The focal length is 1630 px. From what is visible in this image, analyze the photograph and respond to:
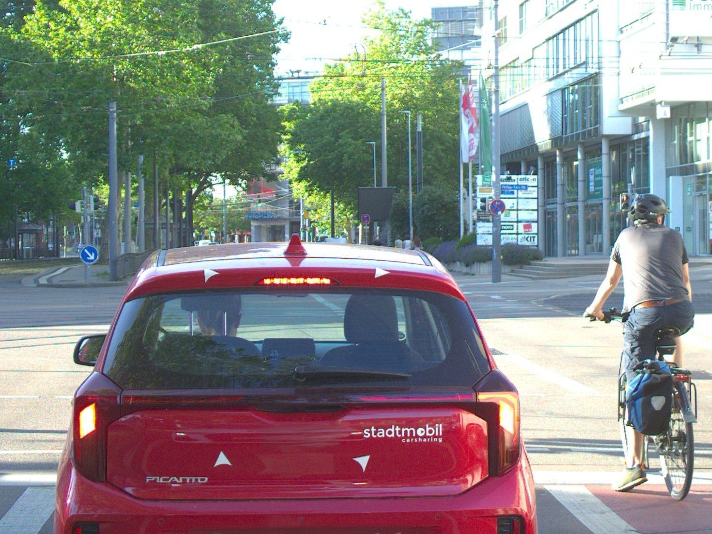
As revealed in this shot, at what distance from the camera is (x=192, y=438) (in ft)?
16.8

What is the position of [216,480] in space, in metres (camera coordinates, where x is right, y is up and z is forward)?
(-0.44, -0.66, 5.10)

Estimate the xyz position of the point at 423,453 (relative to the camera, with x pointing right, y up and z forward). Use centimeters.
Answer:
(21, -58, 511)

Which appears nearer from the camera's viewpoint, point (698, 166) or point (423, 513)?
point (423, 513)

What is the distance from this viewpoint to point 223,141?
210 feet

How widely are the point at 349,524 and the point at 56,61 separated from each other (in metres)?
58.4

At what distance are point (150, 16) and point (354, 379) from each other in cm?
5765

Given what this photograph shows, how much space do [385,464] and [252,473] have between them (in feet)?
1.37

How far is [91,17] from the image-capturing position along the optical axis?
65.5 m

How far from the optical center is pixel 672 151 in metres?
75.1

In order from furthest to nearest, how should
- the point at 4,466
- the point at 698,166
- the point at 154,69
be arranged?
the point at 698,166 > the point at 154,69 > the point at 4,466

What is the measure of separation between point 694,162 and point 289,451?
230ft

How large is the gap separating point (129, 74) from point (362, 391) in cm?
6041

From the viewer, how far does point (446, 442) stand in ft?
16.9

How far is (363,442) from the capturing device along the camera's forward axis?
5.13 metres

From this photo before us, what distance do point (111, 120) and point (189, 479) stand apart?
2340 inches

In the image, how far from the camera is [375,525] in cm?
510

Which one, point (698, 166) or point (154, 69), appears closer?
point (154, 69)

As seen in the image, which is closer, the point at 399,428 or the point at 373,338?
the point at 399,428

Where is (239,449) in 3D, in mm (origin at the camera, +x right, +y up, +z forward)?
(-365, -569, 5130)

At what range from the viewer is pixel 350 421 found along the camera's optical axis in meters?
5.13

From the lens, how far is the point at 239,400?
5.11 m

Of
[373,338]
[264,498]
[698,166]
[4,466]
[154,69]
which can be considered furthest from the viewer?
[698,166]
